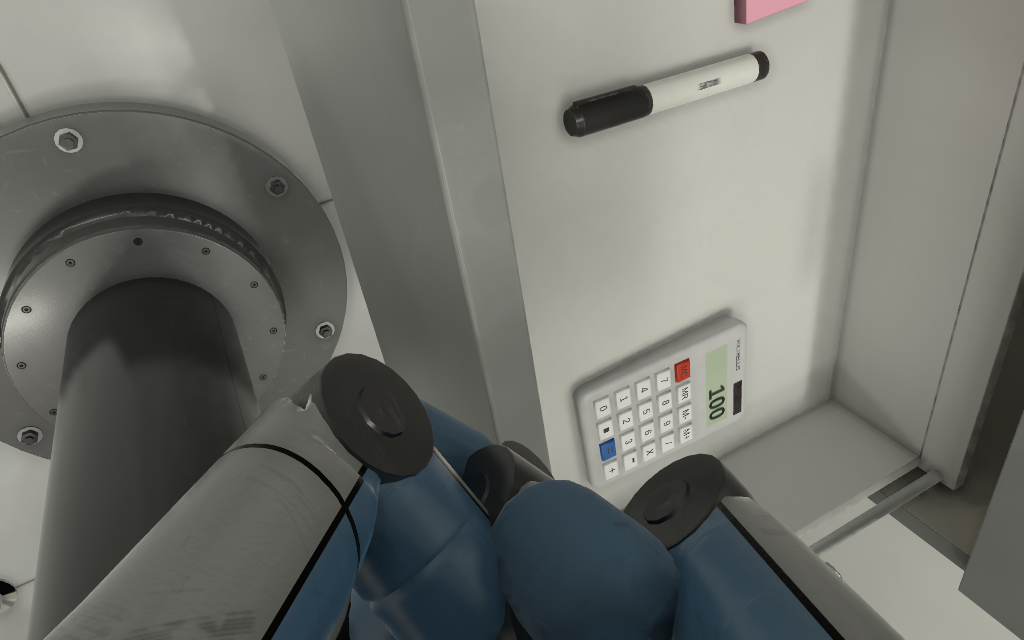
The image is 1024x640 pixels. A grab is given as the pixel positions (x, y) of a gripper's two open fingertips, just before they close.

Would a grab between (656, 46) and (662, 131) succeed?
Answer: Yes

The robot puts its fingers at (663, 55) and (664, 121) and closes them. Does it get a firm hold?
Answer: Yes

